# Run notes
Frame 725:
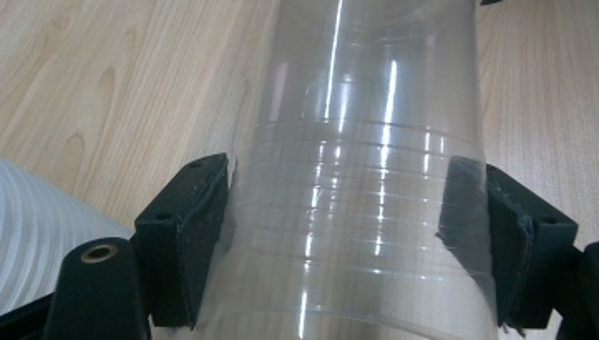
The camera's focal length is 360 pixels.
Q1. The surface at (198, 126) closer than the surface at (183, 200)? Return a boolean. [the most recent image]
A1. false

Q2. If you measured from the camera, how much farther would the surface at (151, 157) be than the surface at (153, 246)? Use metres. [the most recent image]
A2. approximately 0.131m

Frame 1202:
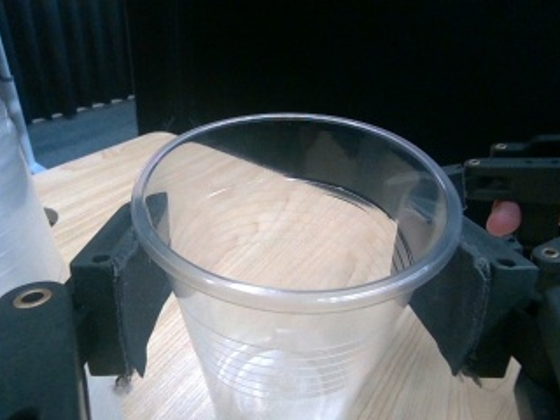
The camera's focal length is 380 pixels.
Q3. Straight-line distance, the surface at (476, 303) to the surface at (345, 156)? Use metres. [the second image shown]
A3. approximately 0.055m

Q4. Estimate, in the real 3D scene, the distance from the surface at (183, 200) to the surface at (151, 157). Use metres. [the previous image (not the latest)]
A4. approximately 0.137m

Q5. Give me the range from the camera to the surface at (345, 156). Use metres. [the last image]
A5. approximately 0.112m

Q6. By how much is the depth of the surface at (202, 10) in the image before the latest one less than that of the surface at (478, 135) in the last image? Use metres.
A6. 0.632m

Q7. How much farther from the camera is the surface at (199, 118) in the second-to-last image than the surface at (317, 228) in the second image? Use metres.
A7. 0.077m

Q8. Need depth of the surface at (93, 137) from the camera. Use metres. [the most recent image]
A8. approximately 1.950m

